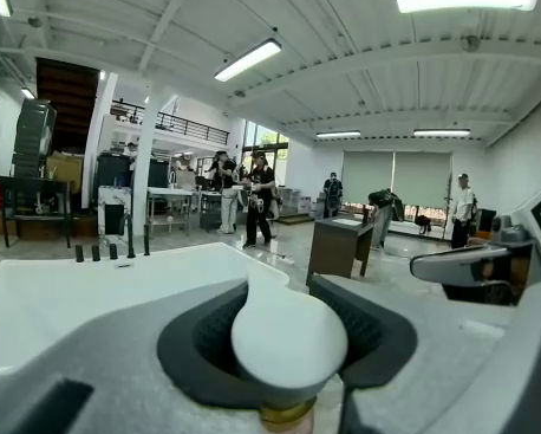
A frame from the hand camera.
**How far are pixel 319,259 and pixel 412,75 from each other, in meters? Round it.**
approx. 2.9m

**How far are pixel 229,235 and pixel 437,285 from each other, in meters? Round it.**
approx. 3.5m

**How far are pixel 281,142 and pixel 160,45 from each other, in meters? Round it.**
approx. 4.5m

